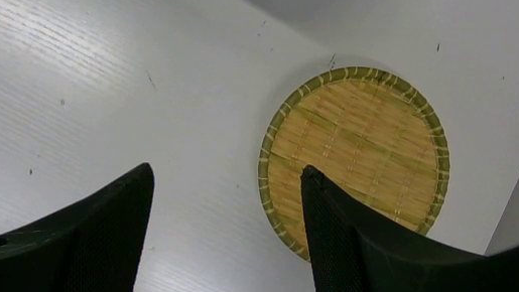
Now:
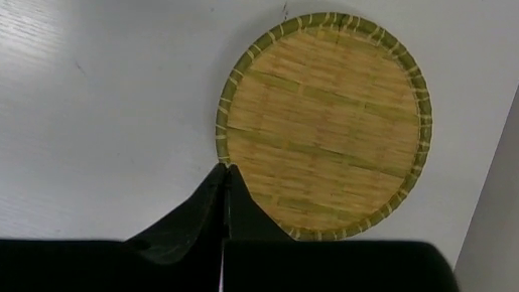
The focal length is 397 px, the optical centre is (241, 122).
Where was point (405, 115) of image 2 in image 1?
[425, 168]
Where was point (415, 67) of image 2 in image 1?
[439, 127]
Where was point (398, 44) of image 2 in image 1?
[427, 105]
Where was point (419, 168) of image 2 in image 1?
[433, 218]
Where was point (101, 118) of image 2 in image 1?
[160, 126]
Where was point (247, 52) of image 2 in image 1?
[298, 90]
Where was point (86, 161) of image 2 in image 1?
[139, 162]
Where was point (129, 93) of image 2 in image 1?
[188, 108]
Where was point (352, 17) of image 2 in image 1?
[391, 75]
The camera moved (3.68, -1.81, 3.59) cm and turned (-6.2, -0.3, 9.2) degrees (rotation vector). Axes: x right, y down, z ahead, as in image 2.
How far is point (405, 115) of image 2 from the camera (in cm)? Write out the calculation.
Same point in image 1: (425, 168)
Lens distortion: small
With the camera's turn undone = (425, 168) rotated by (6.2, 0.3, -9.2) degrees = (429, 95)
Parallax in x = 429 - 405 = 24 px
Pixels from centre = 429 - 241 = 188 px
Depth = (focal length * move right - pixels from centre * move ahead) / parallax = (397 * 3.68 - 188 * 3.59) / 24 = (1460.96 - 674.92) / 24 = 786.04 / 24 = 32.8 cm
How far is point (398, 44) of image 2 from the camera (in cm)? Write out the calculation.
Same point in image 1: (427, 105)
Lens distortion: small
With the camera's turn undone = (427, 105) rotated by (6.2, 0.3, -9.2) degrees = (424, 31)
Parallax in x = 424 - 398 = 26 px
Pixels from centre = 424 - 241 = 183 px
Depth = (focal length * move right - pixels from centre * move ahead) / parallax = (397 * 3.68 - 183 * 3.59) / 26 = (1460.96 - 656.97) / 26 = 803.99 / 26 = 30.9 cm
